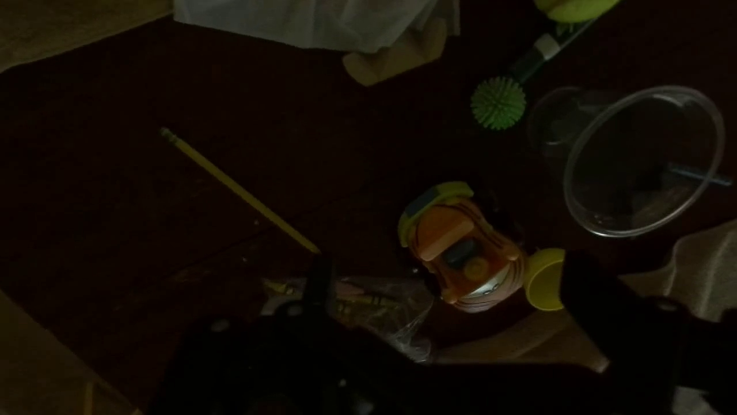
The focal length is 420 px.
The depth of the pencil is 0.349 m.
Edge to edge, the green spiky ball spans 0.039 m.
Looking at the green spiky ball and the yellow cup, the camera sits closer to the green spiky ball.
